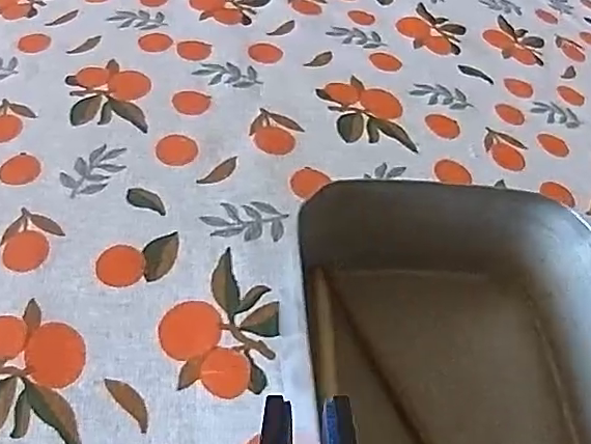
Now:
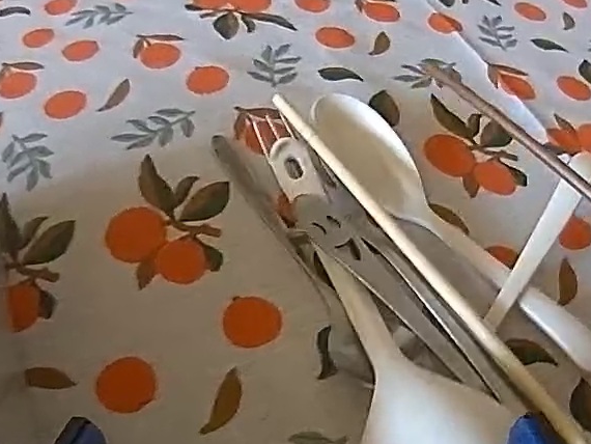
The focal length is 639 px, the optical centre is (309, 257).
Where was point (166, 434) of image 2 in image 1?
out of view
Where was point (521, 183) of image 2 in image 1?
out of view
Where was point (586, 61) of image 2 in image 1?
out of view
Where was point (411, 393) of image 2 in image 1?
out of view
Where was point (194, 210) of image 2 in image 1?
out of view
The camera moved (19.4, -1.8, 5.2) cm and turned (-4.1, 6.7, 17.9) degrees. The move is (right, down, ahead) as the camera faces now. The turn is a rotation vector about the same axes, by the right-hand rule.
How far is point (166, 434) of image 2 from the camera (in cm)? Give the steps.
Same point in image 1: out of view, so can't triangulate
Depth by eye ~ 19.6 cm
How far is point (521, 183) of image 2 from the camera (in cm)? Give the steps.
Same point in image 1: out of view, so can't triangulate
Depth by eye ~ 27.4 cm
